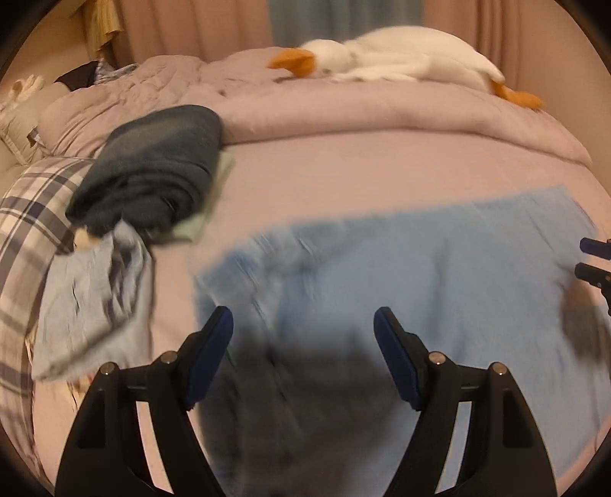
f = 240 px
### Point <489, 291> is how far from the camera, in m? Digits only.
0.169

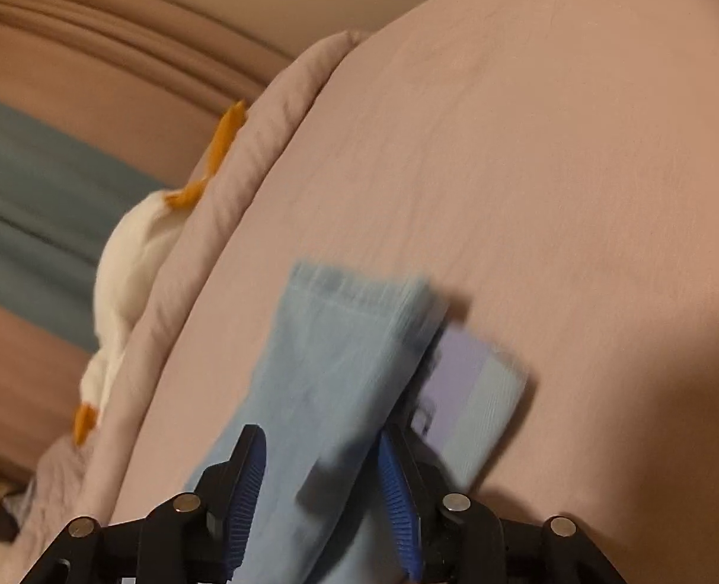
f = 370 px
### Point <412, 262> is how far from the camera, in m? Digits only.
0.153

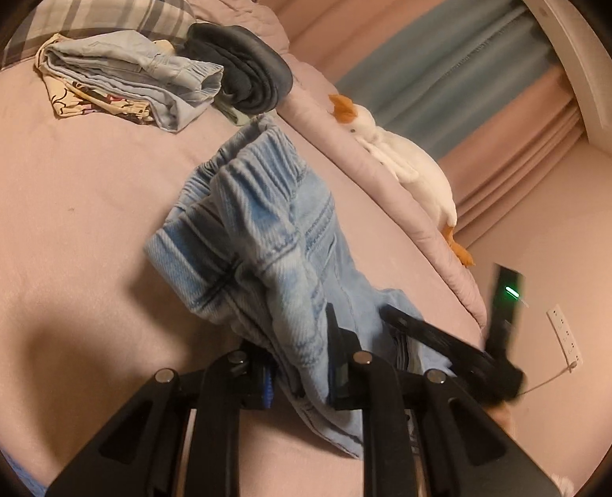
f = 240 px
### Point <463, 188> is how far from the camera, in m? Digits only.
1.344

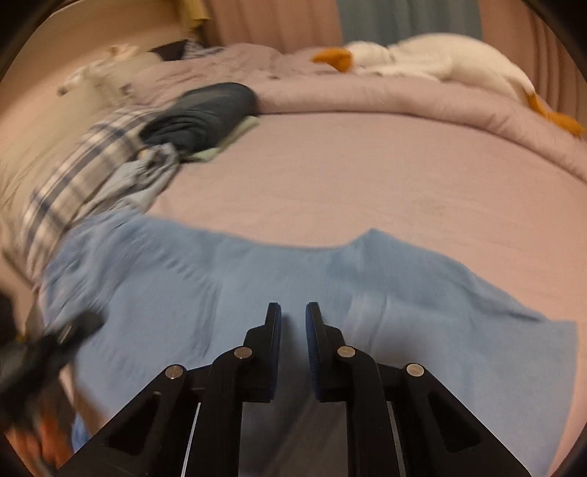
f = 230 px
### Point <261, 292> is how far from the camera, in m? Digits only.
0.145

